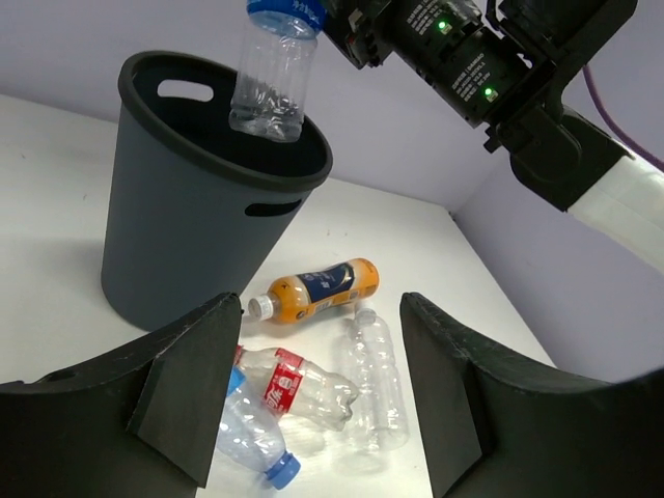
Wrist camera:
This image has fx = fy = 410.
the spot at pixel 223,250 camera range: 354 millimetres
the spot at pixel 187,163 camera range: 287 millimetres
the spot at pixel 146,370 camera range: 80 millimetres
